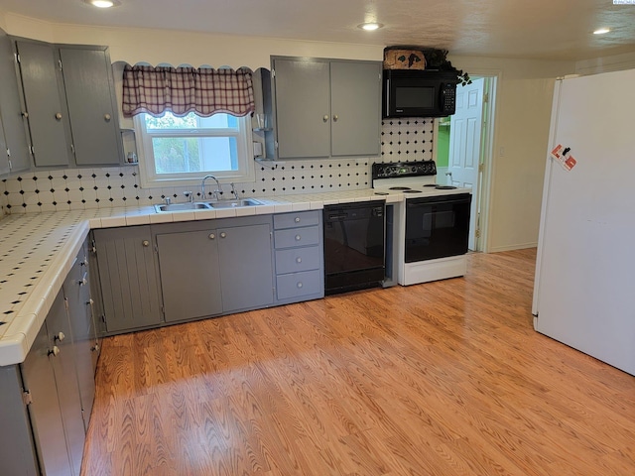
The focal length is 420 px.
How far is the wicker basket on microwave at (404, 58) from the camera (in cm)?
389.5
